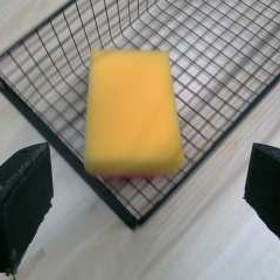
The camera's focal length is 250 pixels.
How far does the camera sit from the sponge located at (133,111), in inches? 7.4
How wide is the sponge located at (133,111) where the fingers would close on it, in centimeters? 6.7
